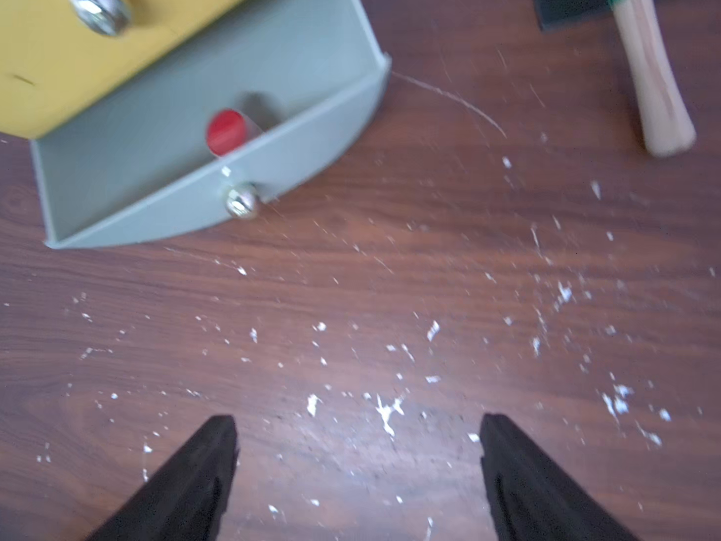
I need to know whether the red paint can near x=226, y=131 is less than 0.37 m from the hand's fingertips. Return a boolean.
true
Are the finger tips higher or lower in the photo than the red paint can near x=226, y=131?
lower
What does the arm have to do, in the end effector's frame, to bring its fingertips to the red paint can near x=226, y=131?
left: 0.080 m, then up: 0.052 m, then forward: 0.171 m
